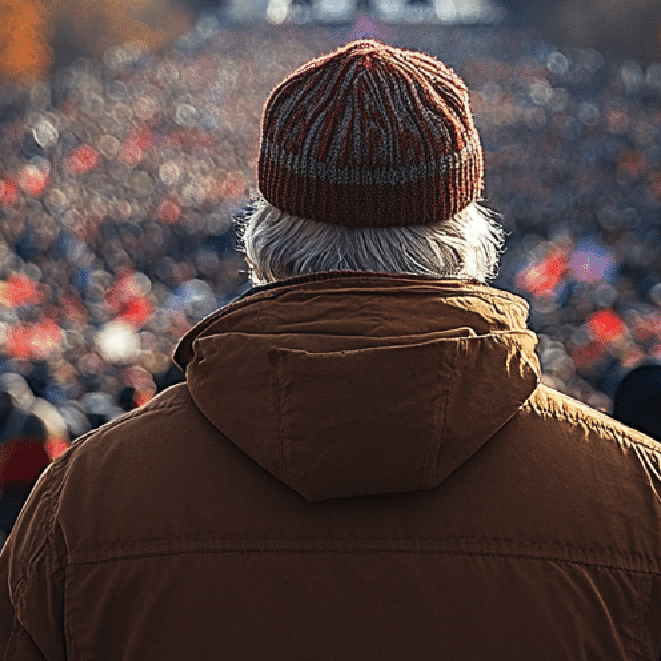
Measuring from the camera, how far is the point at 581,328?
73.2ft

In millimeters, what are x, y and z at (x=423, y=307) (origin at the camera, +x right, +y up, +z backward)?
(102, 26, -2704)

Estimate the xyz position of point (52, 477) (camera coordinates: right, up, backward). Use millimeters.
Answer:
(-308, -163, -2746)

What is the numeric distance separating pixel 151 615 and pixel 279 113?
582 mm

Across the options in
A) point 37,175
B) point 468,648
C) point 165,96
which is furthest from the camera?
point 165,96

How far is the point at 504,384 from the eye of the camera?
2635mm

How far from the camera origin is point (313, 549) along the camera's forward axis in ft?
8.72

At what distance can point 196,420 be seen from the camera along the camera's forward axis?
8.98 ft

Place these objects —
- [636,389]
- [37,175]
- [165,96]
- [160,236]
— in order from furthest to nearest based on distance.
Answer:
[165,96]
[37,175]
[160,236]
[636,389]

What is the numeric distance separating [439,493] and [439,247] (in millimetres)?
303

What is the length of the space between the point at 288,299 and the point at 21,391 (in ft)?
40.7

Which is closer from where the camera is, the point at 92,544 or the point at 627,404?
the point at 92,544

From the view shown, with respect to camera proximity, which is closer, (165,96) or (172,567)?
(172,567)

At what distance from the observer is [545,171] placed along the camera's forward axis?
149ft

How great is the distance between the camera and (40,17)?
70425 millimetres

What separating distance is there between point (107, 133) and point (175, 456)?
55.6 metres

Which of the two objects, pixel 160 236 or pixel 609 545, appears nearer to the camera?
pixel 609 545

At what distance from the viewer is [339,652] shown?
265cm

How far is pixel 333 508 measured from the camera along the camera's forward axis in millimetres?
2662

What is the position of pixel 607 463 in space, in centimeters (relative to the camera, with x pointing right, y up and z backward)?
(30, -15, -270)

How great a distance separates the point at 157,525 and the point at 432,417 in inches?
13.1

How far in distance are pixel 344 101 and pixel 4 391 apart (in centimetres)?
1168

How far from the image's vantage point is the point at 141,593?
2690 mm
